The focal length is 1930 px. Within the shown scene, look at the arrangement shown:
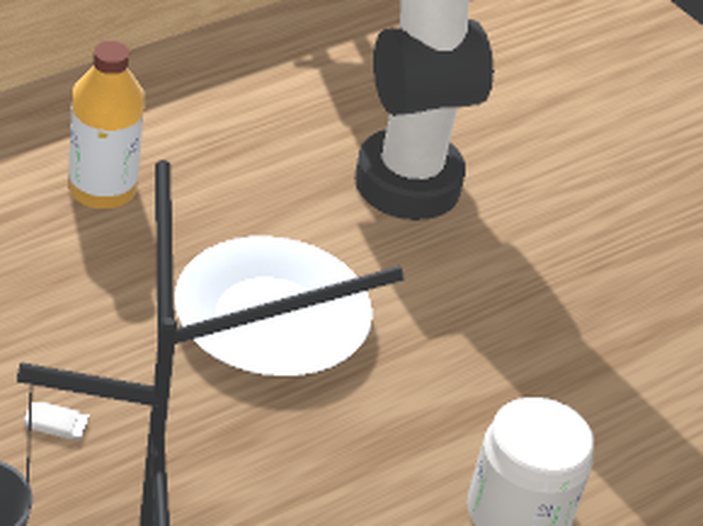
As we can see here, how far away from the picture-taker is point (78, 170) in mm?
1699

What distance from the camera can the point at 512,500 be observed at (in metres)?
1.459

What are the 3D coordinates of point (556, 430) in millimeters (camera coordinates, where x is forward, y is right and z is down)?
(1467, 154, 126)

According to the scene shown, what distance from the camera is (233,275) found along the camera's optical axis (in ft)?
5.479

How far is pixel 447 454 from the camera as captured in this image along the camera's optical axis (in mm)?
1563

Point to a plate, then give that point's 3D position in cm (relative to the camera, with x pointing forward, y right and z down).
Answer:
(265, 279), at (167.6, -7.5, 1.5)

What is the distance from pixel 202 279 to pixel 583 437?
1.223ft

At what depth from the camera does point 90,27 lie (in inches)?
87.34

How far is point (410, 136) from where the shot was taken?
1.725 meters

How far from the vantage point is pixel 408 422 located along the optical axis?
5.191ft

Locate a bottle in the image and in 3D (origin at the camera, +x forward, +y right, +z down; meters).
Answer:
[105, 132], at (1.659, -0.212, -0.113)

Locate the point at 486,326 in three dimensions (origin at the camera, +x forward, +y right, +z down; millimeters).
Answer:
(1679, 116, 55)

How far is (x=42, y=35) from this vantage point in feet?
7.143
